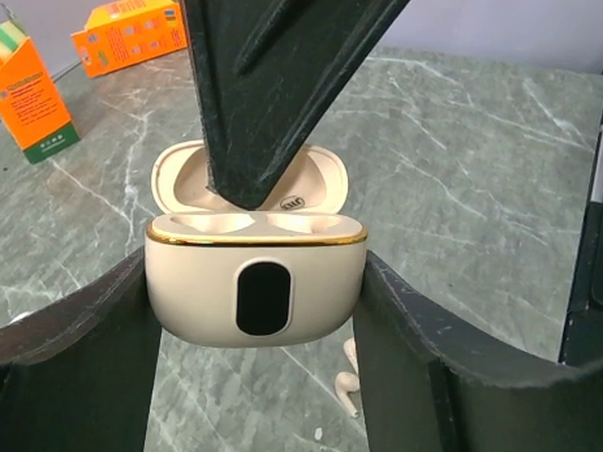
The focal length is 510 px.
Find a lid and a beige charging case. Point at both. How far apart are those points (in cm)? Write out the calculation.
Lid: at (313, 185), depth ≈ 14.5 cm
Beige charging case: at (268, 276), depth ≈ 11.3 cm
Offset across the image ≈ 2.4 cm
Depth offset = 14.5 - 11.3 = 3.2 cm
Distance = sqrt(offset across the image^2 + depth offset^2) = sqrt(2.4^2 + 3.2^2) = 4.0 cm
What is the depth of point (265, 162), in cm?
13.2
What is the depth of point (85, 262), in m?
0.49
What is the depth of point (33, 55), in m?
0.55
